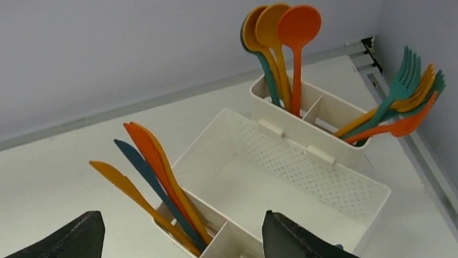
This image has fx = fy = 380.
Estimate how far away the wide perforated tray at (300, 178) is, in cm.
43.5
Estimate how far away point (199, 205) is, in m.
0.360
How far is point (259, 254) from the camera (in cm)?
35.4
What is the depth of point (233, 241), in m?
0.366
